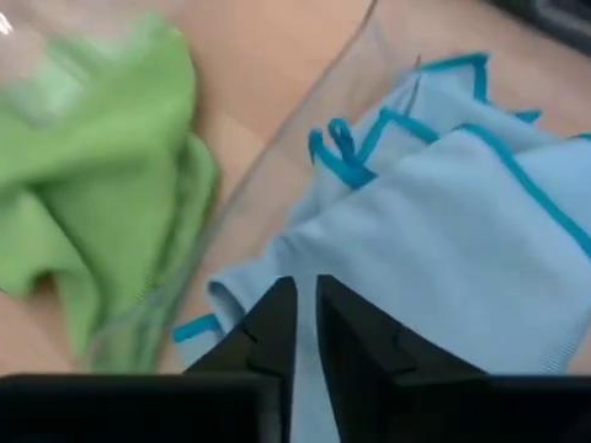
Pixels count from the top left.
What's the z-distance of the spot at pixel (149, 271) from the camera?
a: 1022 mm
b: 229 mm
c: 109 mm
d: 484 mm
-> b
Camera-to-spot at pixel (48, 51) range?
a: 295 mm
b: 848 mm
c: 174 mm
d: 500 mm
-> a
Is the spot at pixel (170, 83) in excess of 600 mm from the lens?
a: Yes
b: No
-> b
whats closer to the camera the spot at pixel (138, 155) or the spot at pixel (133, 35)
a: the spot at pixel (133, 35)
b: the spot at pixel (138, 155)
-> b
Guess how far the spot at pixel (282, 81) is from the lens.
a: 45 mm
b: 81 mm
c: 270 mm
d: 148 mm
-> c
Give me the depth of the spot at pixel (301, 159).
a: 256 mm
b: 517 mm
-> a
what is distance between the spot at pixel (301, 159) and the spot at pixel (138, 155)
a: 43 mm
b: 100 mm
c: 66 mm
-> b
